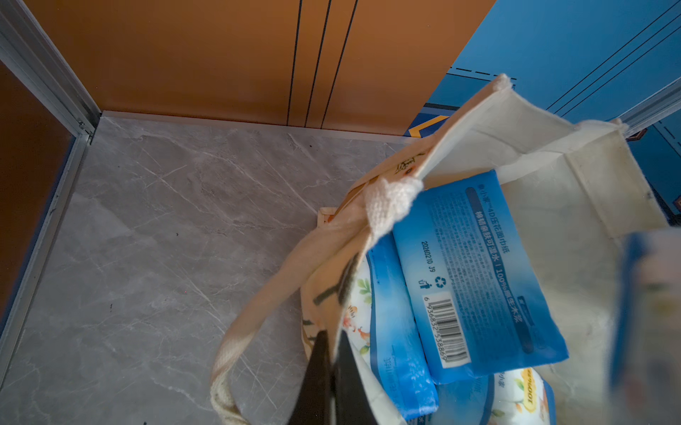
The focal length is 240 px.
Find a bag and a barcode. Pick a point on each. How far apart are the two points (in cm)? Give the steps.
Bag: pixel (580, 199), depth ≈ 19.5 cm
Barcode: pixel (441, 310), depth ≈ 19.0 cm
Offset across the image ≈ 14.3 cm
Depth offset = 19.5 − 19.0 = 0.5 cm
Straight-line distance = √(offset across the image² + depth offset²) = √(14.3² + 0.5²) = 14.3 cm
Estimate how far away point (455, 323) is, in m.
0.185
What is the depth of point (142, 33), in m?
0.326
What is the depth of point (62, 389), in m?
0.251
